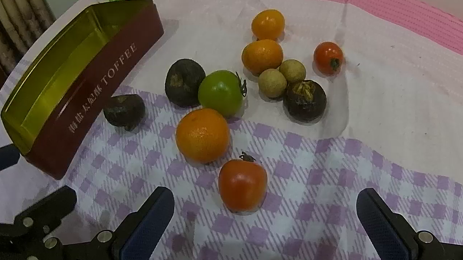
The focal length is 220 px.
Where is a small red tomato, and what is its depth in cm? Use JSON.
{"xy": [328, 58], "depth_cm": 20.0}
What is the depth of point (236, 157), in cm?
17.0
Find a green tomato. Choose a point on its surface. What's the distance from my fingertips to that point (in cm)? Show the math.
Where the fingertips would meet: at (266, 185), depth ~ 12.9 cm
Green tomato: at (219, 94), depth ~ 16.7 cm
Forward = object depth - fingertip depth = 16.7 - 12.9 = 3.8 cm
Right of the fingertips ~ -3.5 cm
Down from the fingertips ~ -5.9 cm
Distance = sqrt(forward**2 + right**2 + down**2) = sqrt(3.8**2 + (-3.5)**2 + (-5.9)**2) = 7.8 cm
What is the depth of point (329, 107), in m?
0.192
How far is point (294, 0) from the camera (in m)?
0.298
